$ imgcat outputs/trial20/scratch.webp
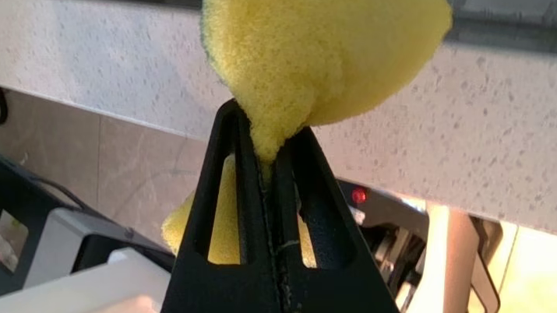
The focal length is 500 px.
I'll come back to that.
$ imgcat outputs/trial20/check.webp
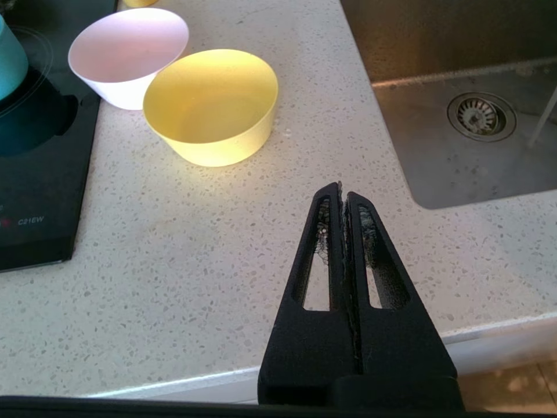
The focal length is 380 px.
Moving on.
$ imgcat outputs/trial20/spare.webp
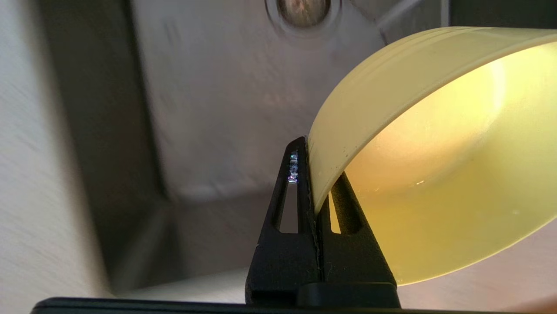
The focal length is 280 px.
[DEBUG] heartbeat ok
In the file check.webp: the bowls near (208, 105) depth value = 394 mm
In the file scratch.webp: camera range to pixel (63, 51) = 457 mm
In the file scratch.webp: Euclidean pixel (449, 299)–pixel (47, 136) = 1401 mm
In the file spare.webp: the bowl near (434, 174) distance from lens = 170 mm
